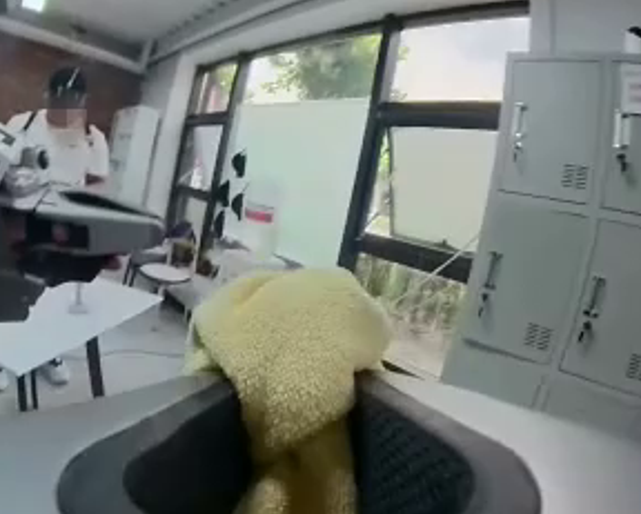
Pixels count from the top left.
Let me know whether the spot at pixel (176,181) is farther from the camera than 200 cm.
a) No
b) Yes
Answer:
b
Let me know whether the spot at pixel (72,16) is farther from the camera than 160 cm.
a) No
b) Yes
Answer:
b
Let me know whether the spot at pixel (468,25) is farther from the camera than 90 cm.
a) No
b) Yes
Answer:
b
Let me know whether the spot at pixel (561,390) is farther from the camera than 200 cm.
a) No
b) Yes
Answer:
a
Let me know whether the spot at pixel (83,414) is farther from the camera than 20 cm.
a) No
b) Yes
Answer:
a
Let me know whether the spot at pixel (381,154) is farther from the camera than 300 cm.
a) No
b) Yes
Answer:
a
